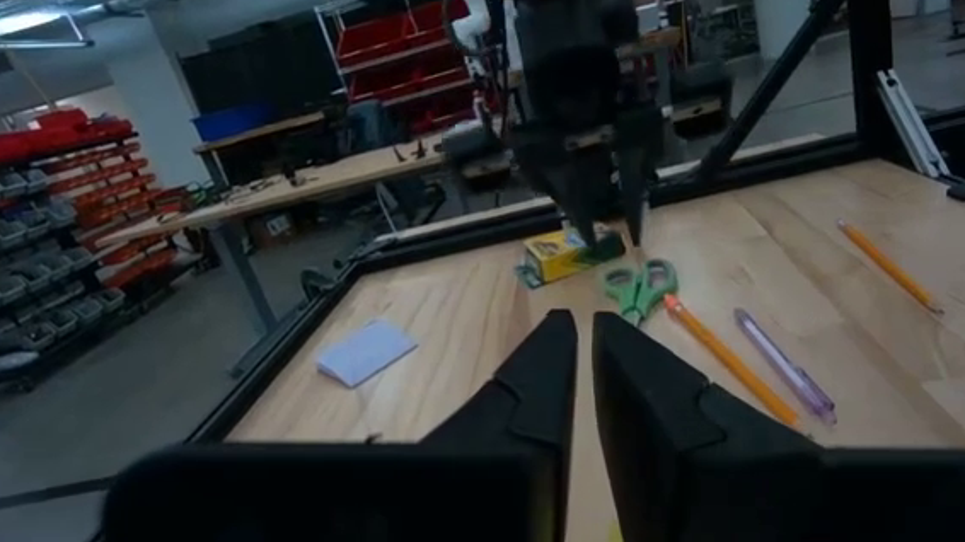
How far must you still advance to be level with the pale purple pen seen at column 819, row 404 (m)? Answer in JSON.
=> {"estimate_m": 0.19}
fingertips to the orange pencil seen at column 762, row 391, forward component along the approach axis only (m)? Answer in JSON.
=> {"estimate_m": 0.21}
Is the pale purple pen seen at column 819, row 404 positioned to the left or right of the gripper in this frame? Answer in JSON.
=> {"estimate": "right"}
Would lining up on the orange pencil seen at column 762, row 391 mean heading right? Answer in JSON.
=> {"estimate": true}
